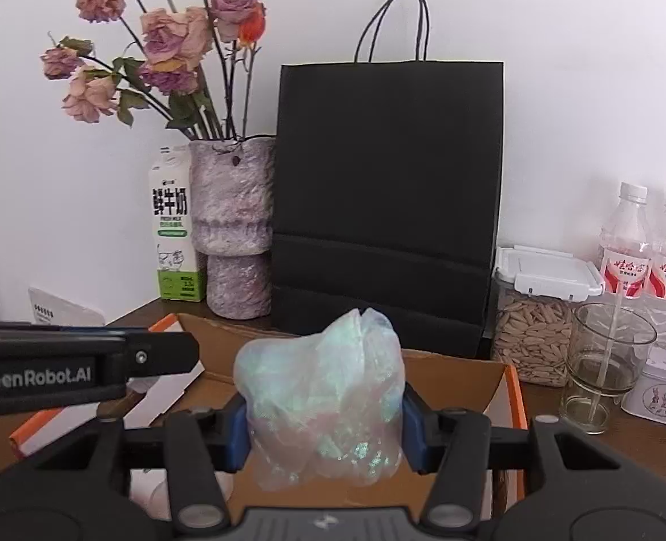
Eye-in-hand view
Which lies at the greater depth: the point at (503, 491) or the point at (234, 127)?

the point at (234, 127)

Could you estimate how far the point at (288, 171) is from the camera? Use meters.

approx. 0.473 m

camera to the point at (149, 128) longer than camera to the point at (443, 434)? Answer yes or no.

yes

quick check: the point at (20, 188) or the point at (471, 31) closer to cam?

the point at (471, 31)

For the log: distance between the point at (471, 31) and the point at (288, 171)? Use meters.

approx. 0.284 m

